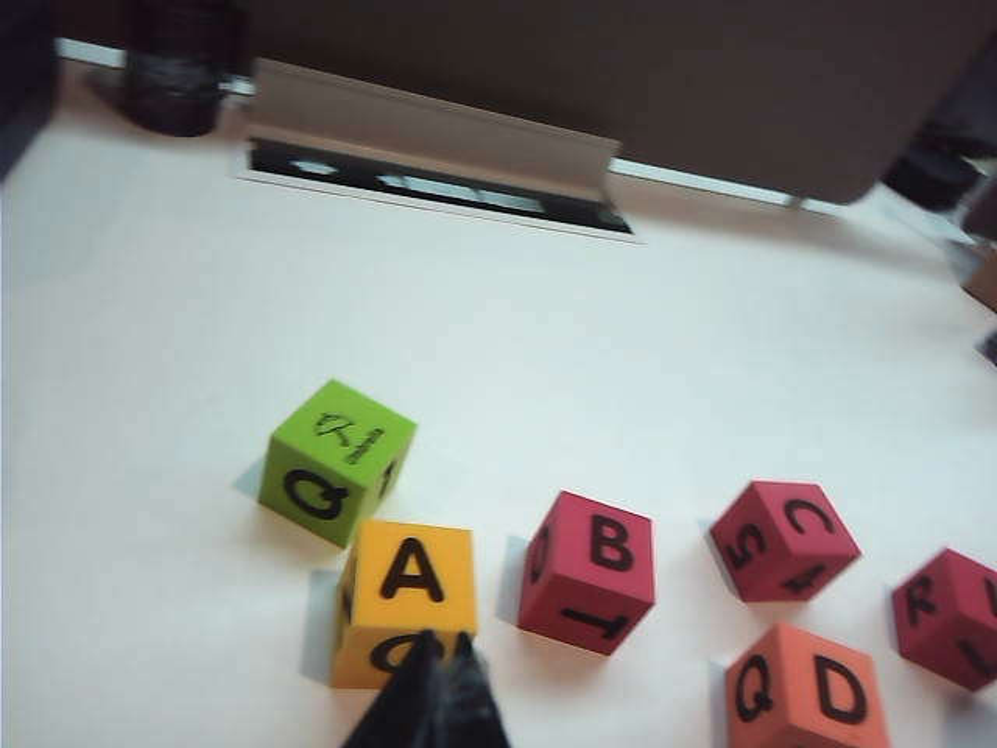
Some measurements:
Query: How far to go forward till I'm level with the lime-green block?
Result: Roughly 20.5 centimetres.
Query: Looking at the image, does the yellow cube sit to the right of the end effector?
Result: Nope.
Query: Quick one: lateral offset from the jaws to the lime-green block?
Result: Left by 7.4 centimetres.
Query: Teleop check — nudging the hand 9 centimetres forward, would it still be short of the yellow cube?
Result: Yep.
